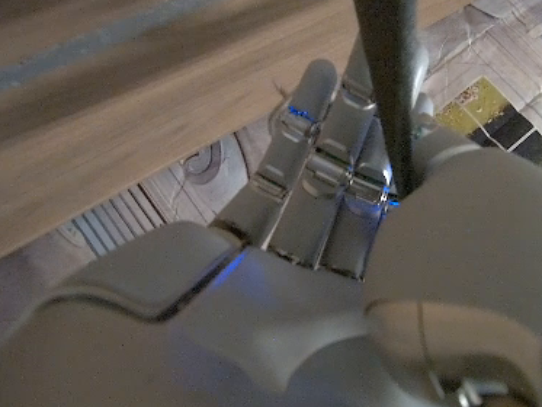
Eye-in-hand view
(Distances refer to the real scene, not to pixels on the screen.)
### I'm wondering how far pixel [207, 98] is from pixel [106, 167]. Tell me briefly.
About 134 millimetres, straight-line.

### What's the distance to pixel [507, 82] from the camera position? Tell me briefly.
Roughly 498 millimetres.

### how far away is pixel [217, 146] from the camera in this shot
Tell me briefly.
About 534 millimetres.

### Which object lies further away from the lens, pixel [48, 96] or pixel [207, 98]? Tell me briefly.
The more distant is pixel [207, 98].

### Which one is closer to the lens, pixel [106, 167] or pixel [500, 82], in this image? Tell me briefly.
Pixel [106, 167].

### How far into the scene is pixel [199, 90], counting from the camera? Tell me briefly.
Estimated at 373 millimetres.

